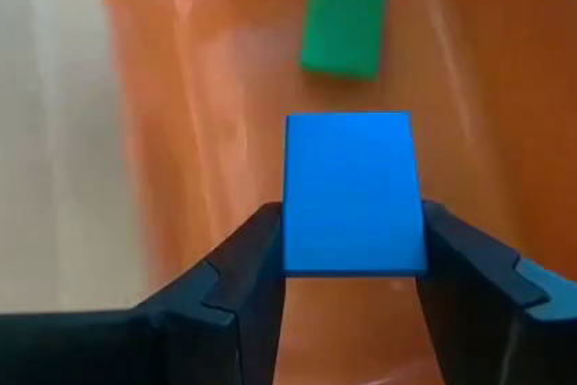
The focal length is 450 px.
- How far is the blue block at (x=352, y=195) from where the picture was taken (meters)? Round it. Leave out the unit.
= 0.10
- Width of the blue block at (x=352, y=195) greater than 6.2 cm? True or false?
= False.
